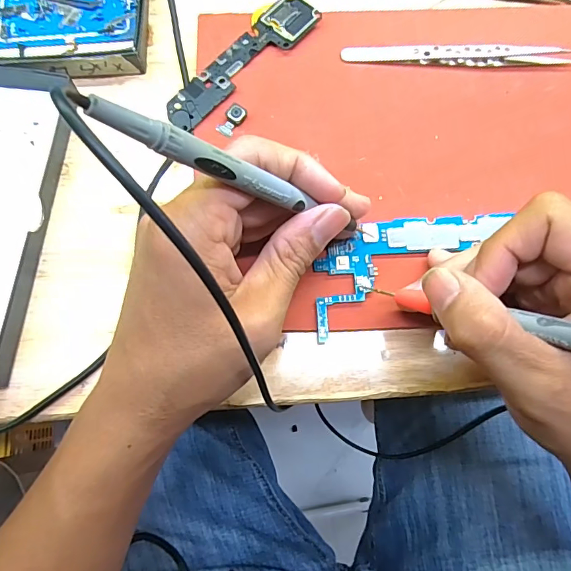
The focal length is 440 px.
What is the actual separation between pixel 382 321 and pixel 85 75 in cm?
22.6

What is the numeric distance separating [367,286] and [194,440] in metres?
0.276

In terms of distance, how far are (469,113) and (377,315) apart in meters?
0.131

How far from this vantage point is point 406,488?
14.53 inches

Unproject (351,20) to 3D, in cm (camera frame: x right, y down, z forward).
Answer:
(4.0, -16.3, 26.8)

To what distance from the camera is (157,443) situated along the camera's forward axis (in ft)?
0.581

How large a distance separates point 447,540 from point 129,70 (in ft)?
1.300

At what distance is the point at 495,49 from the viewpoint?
9.84 inches

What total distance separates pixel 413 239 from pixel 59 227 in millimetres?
199

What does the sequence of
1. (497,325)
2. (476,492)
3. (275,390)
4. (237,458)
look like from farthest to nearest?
(237,458) > (476,492) > (275,390) > (497,325)

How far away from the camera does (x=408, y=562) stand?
1.170ft

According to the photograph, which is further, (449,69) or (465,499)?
(465,499)

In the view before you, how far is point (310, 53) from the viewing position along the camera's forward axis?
0.854 feet

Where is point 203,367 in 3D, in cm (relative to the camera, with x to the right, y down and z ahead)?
(-3.1, 3.1, 16.5)

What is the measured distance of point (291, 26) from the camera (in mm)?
260

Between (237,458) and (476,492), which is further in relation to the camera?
(237,458)

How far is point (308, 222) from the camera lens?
0.181 metres

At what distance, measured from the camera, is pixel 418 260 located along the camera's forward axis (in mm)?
226

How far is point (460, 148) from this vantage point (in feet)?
0.806

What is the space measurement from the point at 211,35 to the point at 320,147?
0.333 ft

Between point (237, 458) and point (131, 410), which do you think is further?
point (237, 458)

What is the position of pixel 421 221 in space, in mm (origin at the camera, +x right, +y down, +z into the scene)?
(72, -34, 233)

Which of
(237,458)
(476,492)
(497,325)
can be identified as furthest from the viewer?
(237,458)
